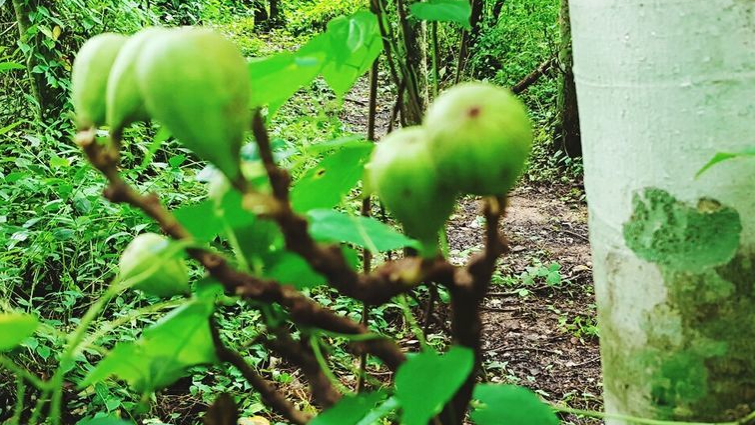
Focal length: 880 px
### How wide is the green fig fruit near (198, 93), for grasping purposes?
3.0 cm.

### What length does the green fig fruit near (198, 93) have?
4.4 cm.

